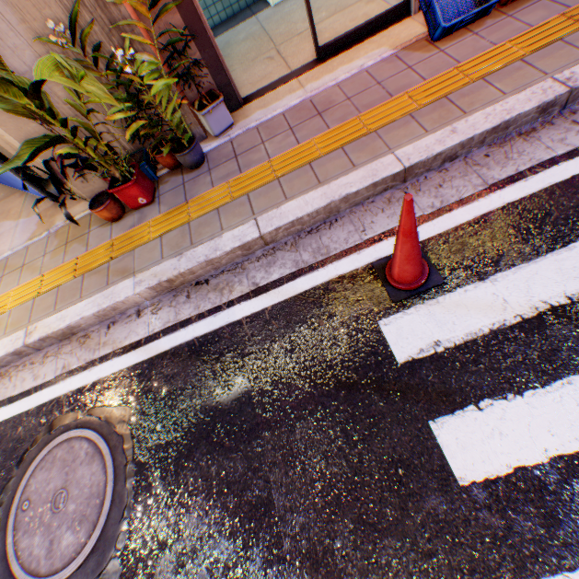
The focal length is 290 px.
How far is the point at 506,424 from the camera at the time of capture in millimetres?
1708

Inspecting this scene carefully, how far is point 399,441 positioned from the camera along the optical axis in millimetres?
1835

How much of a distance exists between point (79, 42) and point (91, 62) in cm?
15

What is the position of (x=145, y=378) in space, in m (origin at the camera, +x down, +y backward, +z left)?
(0.80, -2.65, 1.29)

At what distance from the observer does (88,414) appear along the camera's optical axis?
267cm

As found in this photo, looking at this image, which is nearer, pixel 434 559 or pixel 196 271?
pixel 434 559

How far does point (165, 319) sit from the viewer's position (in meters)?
2.87

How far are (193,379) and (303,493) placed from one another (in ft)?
3.98

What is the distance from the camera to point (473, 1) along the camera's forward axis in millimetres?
3044

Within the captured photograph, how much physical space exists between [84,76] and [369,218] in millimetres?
2627

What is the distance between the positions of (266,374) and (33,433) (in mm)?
2392

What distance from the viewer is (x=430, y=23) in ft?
10.1

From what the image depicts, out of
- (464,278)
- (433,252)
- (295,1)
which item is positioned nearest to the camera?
(464,278)

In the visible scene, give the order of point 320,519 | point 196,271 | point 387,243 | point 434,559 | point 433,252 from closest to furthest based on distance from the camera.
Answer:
point 434,559 → point 320,519 → point 433,252 → point 387,243 → point 196,271

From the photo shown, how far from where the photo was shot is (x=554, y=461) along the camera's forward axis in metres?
1.58

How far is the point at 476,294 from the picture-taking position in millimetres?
2081

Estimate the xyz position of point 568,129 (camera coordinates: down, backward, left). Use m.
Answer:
(-1.31, -2.41, -2.28)

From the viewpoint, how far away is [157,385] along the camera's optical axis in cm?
258

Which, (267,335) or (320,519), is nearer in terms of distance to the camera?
(320,519)

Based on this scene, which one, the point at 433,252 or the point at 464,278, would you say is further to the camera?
the point at 433,252

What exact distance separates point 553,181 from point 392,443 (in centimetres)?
230

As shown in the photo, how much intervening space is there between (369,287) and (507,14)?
326cm

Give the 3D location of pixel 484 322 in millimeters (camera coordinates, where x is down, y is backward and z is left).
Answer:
(221, -1983, -1309)
